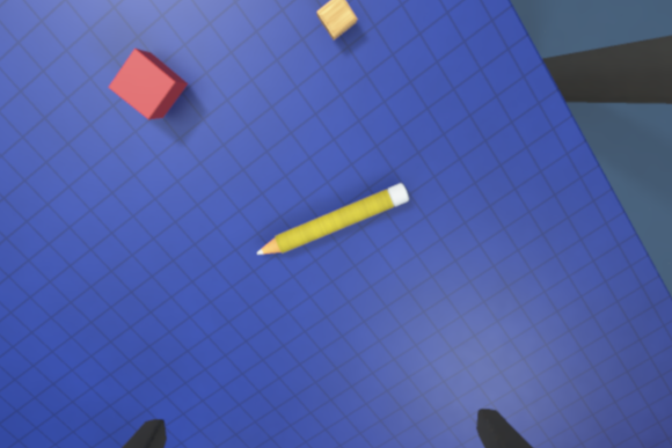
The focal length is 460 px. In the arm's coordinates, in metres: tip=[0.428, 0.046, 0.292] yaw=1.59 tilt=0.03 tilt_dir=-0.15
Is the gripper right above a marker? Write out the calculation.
Marker: pixel (337, 220)
Going straight down, the gripper lands at: (319, 229)
Gap right in the picture ≈ 0.013 m
Gap up in the picture ≈ 0.007 m
Picture right, in the arm's axes = (cos(yaw), sin(yaw)) = (cos(1.59), sin(1.59)) = (-0.019, 1.000)
Picture up, in the arm's axes = (-sin(yaw), cos(yaw)) = (-1.000, -0.019)
Move = gap right × picture right + gap up × picture up = 0.013 × (-0.019, 1.000) + 0.007 × (-1.000, -0.019) = (-0.007, 0.013) m
Target = tip + move = (0.428, 0.046) + (-0.007, 0.013) = (0.421, 0.059) m
Length of the move = √((-0.007)² + 0.013²) = 0.015 m
Lined up (within 0.02 m)? 0.015 < 0.02, so yes
